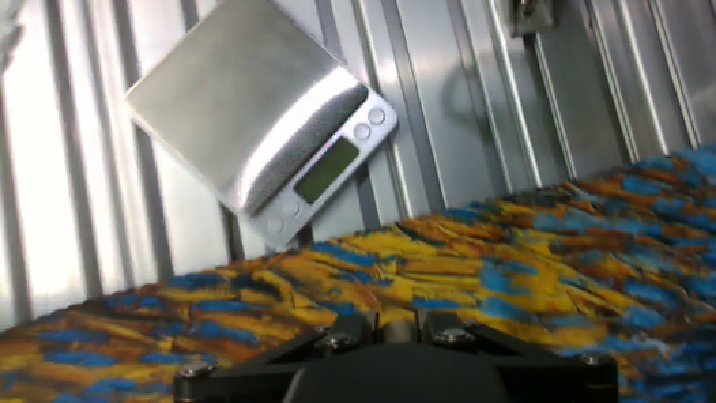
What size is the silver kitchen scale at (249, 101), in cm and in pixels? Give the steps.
Physical span ~ 12.1 cm
Opposite edges: (183, 39), (339, 185)
Span in the image = sqrt((339 - 183)**2 + (185 - 39)**2) = 214 px
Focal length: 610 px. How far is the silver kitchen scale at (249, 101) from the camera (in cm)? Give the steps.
Distance from the camera = focal length * physical span / span in the image = 610 * 12.1 / 214 = 34.5 cm
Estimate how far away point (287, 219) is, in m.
0.34
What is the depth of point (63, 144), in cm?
35.4
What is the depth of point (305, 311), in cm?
34.5
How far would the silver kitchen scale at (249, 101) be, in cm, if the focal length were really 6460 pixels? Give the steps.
Distance from the camera = focal length * physical span / span in the image = 6460 * 12.1 / 214 = 365.3 cm
